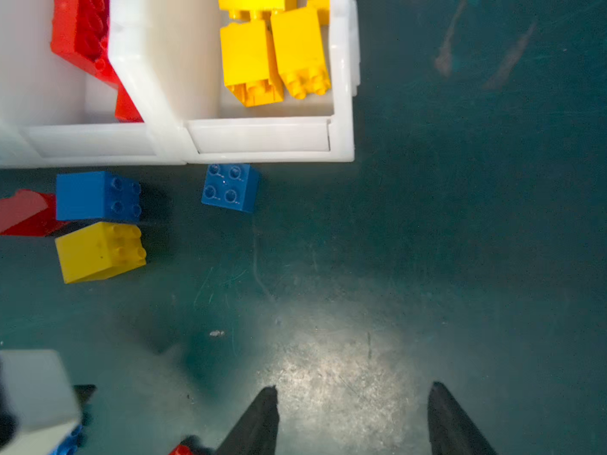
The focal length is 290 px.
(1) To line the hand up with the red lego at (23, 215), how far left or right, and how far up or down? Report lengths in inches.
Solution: About 9.2 in left and 0.2 in up.
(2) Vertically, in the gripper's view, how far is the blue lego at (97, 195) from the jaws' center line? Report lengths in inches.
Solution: A correction of 0.8 in up.
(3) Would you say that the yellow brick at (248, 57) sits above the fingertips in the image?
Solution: Yes.
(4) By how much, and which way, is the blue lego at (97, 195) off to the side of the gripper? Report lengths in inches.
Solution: 6.9 in left, approximately.
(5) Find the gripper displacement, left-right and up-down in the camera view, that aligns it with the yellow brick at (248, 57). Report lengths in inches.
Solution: Shift 2.5 in left and 4.0 in up.
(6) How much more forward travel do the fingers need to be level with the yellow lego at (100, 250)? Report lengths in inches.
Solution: I'd say 4.7 in.
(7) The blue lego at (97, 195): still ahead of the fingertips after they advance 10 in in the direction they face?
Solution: no
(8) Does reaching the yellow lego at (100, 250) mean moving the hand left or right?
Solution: My answer: left.
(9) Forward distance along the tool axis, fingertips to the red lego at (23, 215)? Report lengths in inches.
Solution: Around 5.4 in to go.
